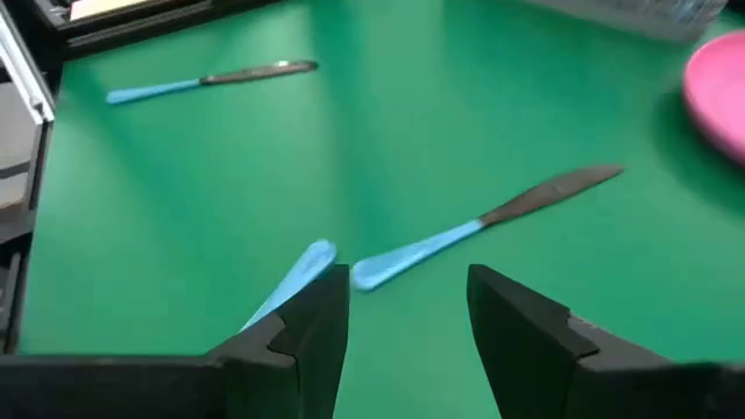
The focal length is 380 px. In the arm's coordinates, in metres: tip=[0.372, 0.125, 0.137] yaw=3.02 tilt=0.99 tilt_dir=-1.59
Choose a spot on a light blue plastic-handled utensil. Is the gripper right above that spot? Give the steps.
Light blue plastic-handled utensil: pixel (319, 256)
Where the gripper would land: (429, 379)
Offset right in the picture ≈ -0.072 m
Offset up in the picture ≈ 0.083 m
Picture right, in the arm's axes = (cos(yaw), sin(yaw)) = (cos(3.02), sin(3.02)) = (-0.993, 0.121)
Picture up, in the arm's axes = (-sin(yaw), cos(yaw)) = (-0.121, -0.993)
Move = offset right × picture right + offset up × picture up = -0.072 × (-0.993, 0.121) + 0.083 × (-0.121, -0.993) = (0.061, -0.091) m
New position = tip + move = (0.372, 0.125) + (0.061, -0.091) = (0.433, 0.034) m
Distance to move = √(0.061² + (-0.091)²) = 0.110 m
Lined up (within 0.02 m)? 0.110 ≥ 0.02, so no
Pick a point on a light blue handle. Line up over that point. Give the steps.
Light blue handle: pixel (378, 268)
Where the gripper would land: (429, 379)
Offset right in the picture ≈ -0.029 m
Offset up in the picture ≈ 0.072 m
Picture right, in the arm's axes = (cos(yaw), sin(yaw)) = (cos(3.02), sin(3.02)) = (-0.993, 0.121)
Picture up, in the arm's axes = (-sin(yaw), cos(yaw)) = (-0.121, -0.993)
Move = offset right × picture right + offset up × picture up = -0.029 × (-0.993, 0.121) + 0.072 × (-0.121, -0.993) = (0.020, -0.075) m
New position = tip + move = (0.372, 0.125) + (0.020, -0.075) = (0.392, 0.050) m
Distance to move = √(0.020² + (-0.075)²) = 0.078 m
Already lined up (within 0.02 m)? 0.078 ≥ 0.02, so no
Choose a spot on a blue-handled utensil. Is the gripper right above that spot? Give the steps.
Blue-handled utensil: pixel (281, 69)
Where the gripper would land: (429, 379)
Offset right in the picture ≈ -0.135 m
Offset up in the picture ≈ 0.322 m
Picture right, in the arm's axes = (cos(yaw), sin(yaw)) = (cos(3.02), sin(3.02)) = (-0.993, 0.121)
Picture up, in the arm's axes = (-sin(yaw), cos(yaw)) = (-0.121, -0.993)
Move = offset right × picture right + offset up × picture up = -0.135 × (-0.993, 0.121) + 0.322 × (-0.121, -0.993) = (0.095, -0.336) m
New position = tip + move = (0.372, 0.125) + (0.095, -0.336) = (0.467, -0.211) m
Distance to move = √(0.095² + (-0.336)²) = 0.349 m
Lined up (within 0.02 m)? 0.349 ≥ 0.02, so no
